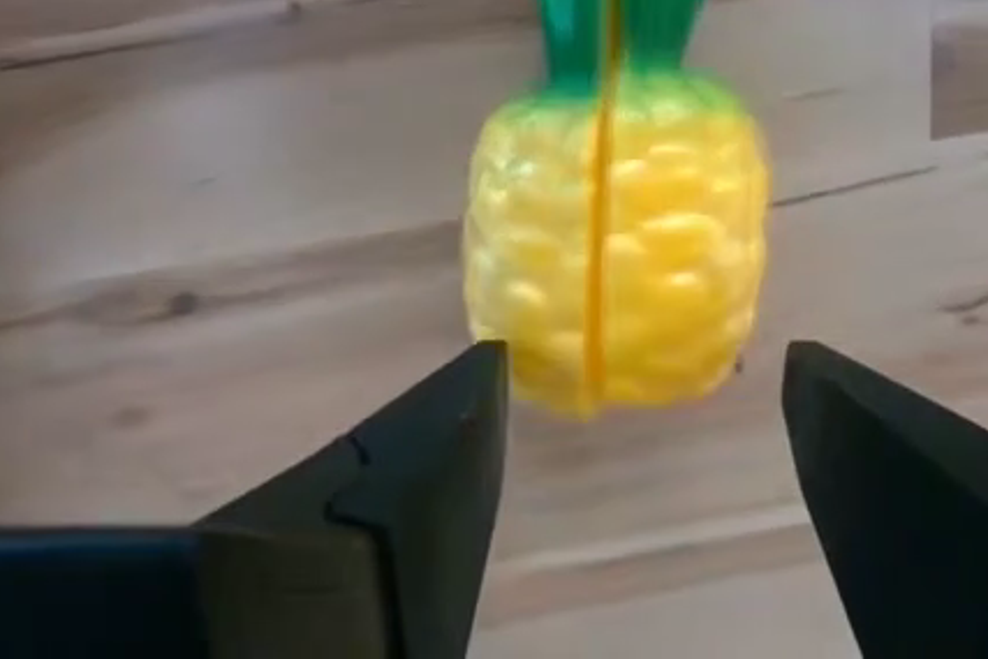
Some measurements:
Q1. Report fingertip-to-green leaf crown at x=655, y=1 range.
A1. 5.6 centimeters

